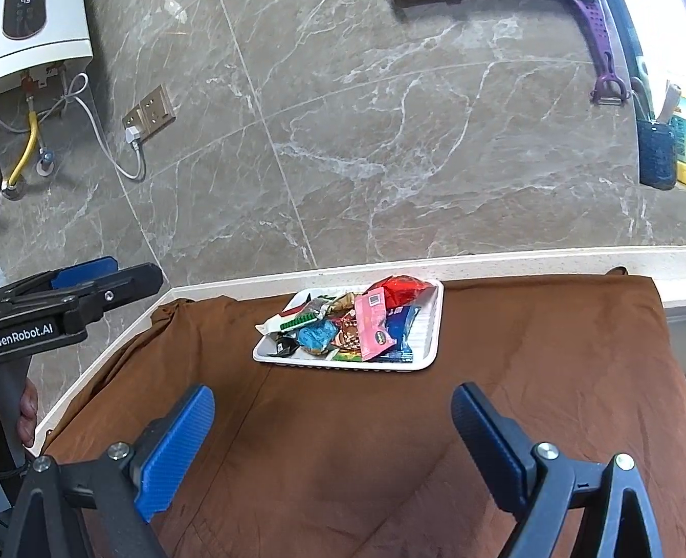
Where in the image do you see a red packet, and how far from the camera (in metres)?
(402,287), 0.457 metres

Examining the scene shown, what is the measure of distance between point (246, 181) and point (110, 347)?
1.667 ft

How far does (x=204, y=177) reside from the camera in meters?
0.563

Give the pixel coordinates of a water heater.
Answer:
(18, 20)

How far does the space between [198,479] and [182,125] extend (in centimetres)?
61.4

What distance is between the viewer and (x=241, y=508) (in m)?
0.258

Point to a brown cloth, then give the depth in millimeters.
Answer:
(356,455), 296 millimeters

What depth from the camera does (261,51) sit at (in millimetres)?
402

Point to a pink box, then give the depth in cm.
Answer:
[372,325], 40.9 cm

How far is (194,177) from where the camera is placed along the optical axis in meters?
0.570

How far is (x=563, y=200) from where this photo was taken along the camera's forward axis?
0.387 metres

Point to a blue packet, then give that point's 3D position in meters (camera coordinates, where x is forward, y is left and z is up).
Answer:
(315,336), at (0.437, 0.039, -0.081)

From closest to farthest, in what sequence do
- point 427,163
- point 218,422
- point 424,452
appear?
point 424,452, point 218,422, point 427,163

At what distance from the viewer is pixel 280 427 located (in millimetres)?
357

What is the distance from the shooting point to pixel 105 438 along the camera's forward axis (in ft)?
1.250

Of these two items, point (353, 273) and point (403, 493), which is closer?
point (403, 493)

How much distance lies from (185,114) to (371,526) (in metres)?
0.700

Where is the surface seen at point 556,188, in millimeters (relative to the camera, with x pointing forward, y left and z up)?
(383, -327, 143)

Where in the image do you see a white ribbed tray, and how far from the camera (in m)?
(429, 325), 0.438 m

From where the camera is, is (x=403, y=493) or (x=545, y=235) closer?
(x=403, y=493)

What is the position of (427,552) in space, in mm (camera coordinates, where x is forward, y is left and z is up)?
(178, -74, -226)

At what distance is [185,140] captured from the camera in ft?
1.729

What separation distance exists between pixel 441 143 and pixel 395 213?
0.138 meters
